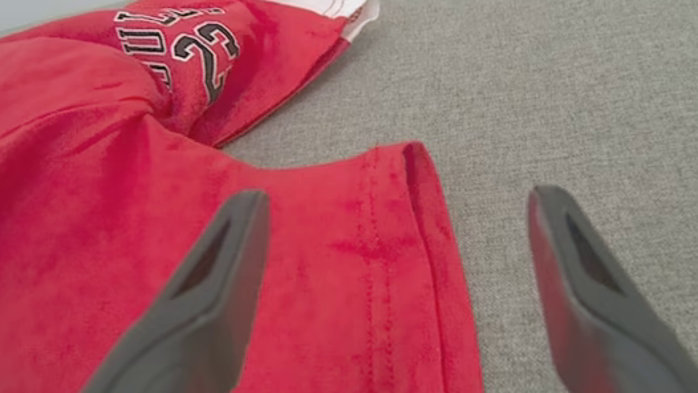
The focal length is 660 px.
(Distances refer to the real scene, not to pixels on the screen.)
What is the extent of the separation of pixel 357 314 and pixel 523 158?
0.07 meters

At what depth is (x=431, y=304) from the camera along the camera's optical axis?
17.3 cm

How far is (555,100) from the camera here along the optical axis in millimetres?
221

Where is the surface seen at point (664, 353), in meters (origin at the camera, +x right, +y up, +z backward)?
(0.039, -0.019, -0.075)

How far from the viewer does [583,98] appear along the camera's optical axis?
0.22 metres

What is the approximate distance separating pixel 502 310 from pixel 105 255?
0.12 m

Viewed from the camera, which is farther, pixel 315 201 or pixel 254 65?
pixel 254 65

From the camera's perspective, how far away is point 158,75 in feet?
0.81

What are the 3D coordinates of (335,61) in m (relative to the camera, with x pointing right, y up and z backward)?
(-0.005, 0.059, -0.284)

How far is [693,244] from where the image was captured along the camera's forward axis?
16.5 centimetres

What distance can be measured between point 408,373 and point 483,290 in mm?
33

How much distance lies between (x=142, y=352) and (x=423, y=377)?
0.09m

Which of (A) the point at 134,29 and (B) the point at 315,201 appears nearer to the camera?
(B) the point at 315,201

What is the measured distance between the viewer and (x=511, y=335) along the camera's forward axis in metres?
0.17

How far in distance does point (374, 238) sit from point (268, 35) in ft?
0.41

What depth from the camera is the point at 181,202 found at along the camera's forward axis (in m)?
0.21

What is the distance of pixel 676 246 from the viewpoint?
0.545 ft

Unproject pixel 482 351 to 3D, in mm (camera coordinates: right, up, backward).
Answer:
(35, -40, -164)

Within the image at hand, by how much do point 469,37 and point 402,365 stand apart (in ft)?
0.51

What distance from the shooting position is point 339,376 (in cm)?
16.9
